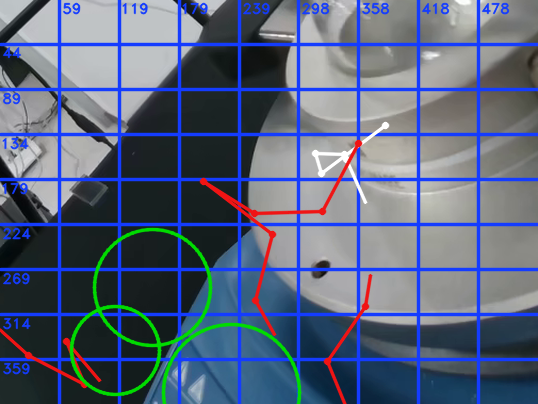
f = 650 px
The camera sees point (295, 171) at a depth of 188 mm.
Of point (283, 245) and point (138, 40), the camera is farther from point (138, 40).
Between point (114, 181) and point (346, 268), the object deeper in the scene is point (114, 181).
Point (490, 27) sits 131 mm from the camera.
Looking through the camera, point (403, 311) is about 137 mm away.
